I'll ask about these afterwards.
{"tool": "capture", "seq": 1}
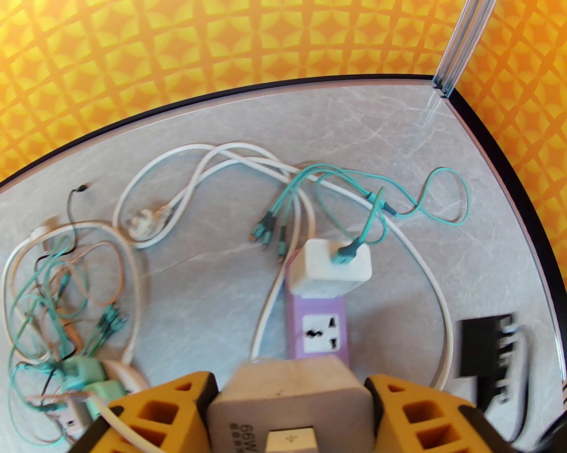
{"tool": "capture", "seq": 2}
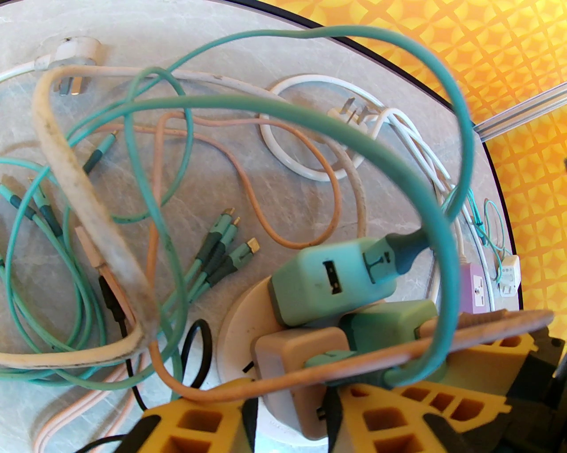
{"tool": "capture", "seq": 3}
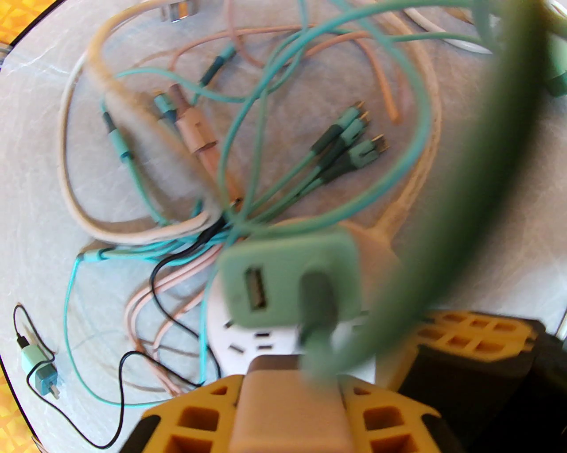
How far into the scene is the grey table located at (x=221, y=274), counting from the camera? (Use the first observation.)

around 30.8 centimeters

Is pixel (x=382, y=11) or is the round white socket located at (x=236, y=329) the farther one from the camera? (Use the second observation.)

pixel (x=382, y=11)

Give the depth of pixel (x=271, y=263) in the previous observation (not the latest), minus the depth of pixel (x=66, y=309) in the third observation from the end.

-9.9 centimeters

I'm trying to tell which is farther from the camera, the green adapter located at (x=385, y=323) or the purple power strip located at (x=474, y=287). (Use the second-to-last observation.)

the purple power strip

